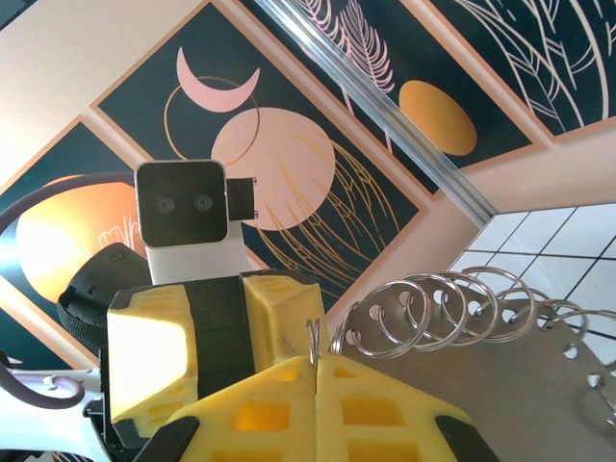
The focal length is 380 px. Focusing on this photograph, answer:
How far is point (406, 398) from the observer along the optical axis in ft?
0.224

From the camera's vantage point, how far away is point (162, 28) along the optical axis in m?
0.741

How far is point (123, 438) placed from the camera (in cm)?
12.3

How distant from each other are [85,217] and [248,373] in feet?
2.212

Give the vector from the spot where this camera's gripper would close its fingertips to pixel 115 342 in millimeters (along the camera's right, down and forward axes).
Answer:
(-62, -1, 23)

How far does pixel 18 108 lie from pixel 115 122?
169 millimetres

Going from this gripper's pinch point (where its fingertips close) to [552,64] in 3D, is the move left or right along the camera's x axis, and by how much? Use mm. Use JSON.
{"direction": "right", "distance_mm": 294}

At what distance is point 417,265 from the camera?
0.810 meters

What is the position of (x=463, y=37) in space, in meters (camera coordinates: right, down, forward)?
(0.214, -0.272, 0.519)

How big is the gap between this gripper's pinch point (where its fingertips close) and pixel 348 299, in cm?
71.2

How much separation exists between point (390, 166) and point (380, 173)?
0.026m

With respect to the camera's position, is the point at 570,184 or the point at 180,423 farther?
the point at 570,184

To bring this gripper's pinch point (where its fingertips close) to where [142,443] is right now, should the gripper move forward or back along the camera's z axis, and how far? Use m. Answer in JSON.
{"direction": "forward", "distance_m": 0.037}

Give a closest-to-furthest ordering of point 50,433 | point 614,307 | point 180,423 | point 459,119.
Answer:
1. point 180,423
2. point 50,433
3. point 614,307
4. point 459,119

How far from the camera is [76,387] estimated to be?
1.017ft

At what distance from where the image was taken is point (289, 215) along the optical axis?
0.780 meters

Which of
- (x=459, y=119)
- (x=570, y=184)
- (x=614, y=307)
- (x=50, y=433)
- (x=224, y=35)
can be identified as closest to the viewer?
(x=50, y=433)

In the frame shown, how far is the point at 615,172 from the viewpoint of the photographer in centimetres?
50.5

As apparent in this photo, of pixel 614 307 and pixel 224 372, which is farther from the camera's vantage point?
pixel 614 307

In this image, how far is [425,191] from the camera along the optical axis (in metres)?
0.818

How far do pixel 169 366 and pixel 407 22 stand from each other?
0.620m

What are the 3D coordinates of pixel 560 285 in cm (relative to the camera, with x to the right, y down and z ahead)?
(32.3, 6.4, 48.1)

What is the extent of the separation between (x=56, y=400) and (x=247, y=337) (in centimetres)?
22.2

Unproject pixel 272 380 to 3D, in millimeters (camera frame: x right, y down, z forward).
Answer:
(-7, 29, 76)

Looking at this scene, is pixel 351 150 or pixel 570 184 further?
pixel 351 150

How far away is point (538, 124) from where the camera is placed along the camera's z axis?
0.541m

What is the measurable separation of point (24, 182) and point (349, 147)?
0.629m
